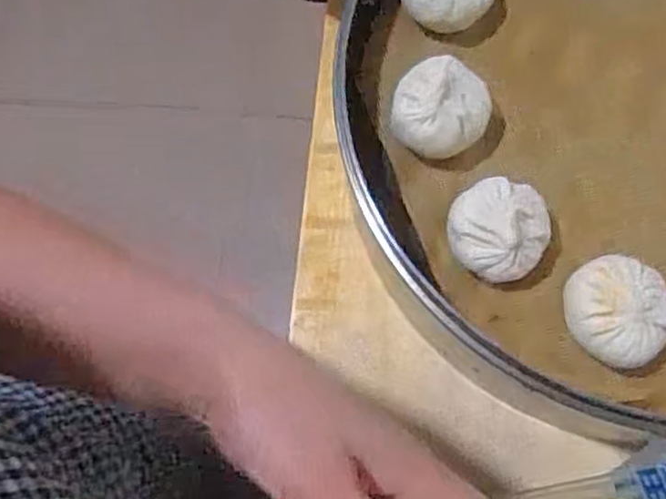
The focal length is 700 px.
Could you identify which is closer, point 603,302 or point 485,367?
point 603,302

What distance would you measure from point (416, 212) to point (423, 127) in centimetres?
5.8

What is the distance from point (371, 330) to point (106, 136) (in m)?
1.11

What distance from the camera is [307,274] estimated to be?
512 mm

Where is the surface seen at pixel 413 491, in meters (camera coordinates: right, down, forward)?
(0.032, 0.091, 0.268)

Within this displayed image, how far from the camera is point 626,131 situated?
44.4 centimetres

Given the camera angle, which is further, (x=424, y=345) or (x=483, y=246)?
(x=424, y=345)

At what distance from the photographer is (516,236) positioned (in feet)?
1.27

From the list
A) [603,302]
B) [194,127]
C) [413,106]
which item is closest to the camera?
[603,302]

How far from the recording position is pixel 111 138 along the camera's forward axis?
4.802 ft

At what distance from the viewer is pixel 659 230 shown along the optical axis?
422 millimetres

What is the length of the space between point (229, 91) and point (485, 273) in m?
1.15

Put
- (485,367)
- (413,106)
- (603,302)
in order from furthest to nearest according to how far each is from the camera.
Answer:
(485,367)
(413,106)
(603,302)

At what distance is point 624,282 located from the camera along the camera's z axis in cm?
38.0

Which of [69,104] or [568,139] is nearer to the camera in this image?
[568,139]

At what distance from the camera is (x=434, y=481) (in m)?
0.27

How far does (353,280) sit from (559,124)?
17.9cm

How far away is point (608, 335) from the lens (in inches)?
14.87

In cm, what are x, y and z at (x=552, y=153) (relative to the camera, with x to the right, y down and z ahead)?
(14.5, -6.3, 44.5)

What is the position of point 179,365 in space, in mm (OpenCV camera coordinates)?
(-58, 45, 286)

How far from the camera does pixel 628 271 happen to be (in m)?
0.39

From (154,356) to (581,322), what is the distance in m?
0.23

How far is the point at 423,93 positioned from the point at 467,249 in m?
0.10
